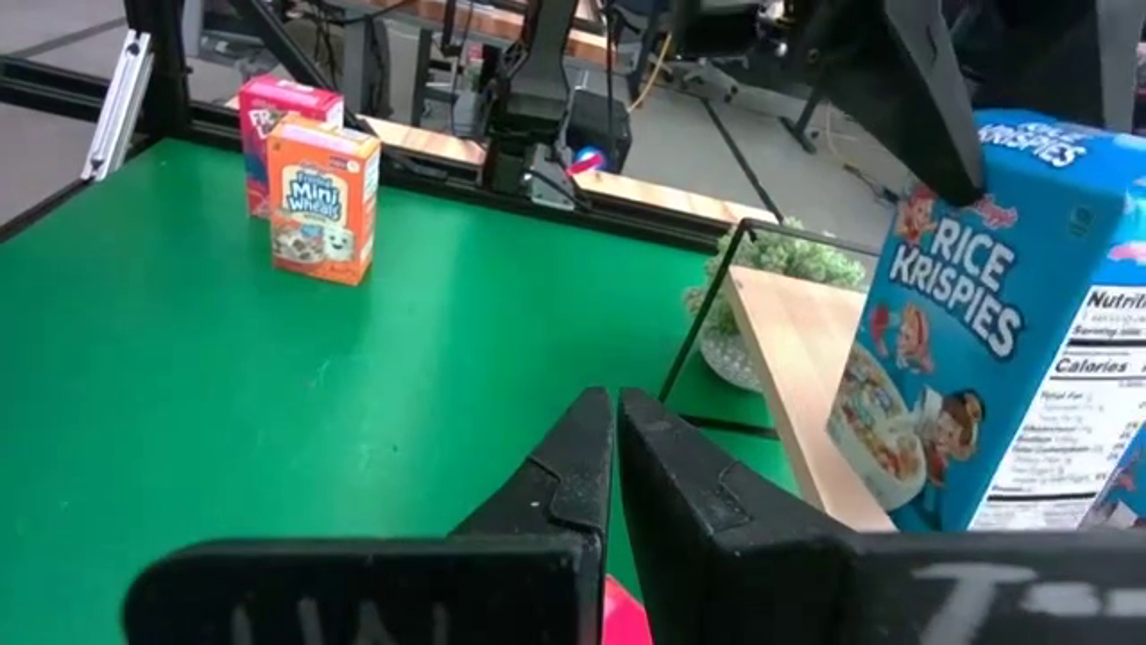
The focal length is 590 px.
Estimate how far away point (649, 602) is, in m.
0.08
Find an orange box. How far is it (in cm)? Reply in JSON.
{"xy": [319, 154], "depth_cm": 43.6}
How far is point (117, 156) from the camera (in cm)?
55.7
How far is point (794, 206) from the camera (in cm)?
333.6
